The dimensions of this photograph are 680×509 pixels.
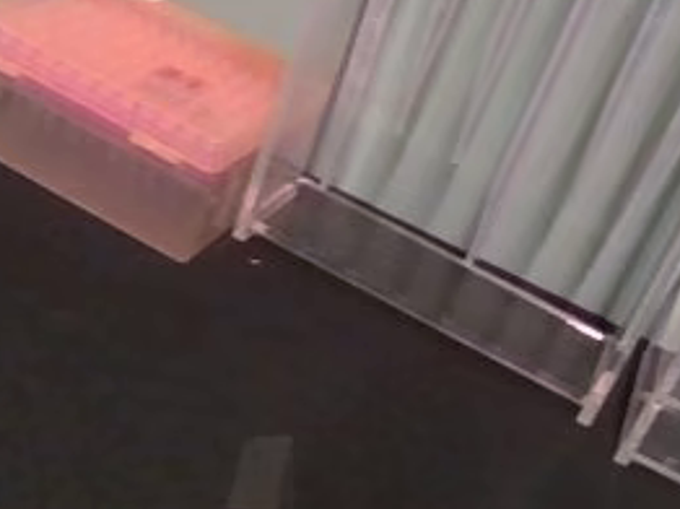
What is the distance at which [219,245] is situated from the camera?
1.322ft

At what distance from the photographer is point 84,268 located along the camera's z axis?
1.214 ft

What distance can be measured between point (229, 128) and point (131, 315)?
7.4 centimetres

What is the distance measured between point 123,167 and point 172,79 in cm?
3.8

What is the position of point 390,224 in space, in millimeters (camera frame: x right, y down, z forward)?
(22, -13, 445)

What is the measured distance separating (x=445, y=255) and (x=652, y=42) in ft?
0.418

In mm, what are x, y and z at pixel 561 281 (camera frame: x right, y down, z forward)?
(95, 11, 435)

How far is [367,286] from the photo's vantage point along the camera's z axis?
0.407 metres

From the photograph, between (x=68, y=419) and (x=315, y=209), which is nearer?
(x=68, y=419)

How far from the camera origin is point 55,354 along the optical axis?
1.094 ft

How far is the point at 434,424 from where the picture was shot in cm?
35.7

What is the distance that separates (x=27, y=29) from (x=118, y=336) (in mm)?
123

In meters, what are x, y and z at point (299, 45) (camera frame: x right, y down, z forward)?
(-0.016, -0.083, 0.405)

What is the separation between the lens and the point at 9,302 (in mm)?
345

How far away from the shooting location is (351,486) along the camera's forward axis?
0.324 metres

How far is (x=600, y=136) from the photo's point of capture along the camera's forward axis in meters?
0.396

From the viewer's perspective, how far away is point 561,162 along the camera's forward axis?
40.8 centimetres

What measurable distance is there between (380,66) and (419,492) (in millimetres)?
177

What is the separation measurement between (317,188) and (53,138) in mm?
114
